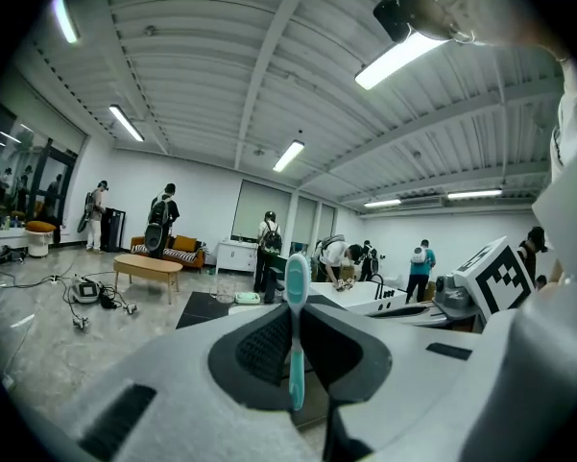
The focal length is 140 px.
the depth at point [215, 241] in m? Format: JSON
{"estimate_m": 3.72}
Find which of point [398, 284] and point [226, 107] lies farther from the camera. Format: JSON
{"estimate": "point [398, 284]"}
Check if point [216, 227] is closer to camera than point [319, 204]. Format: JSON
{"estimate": true}
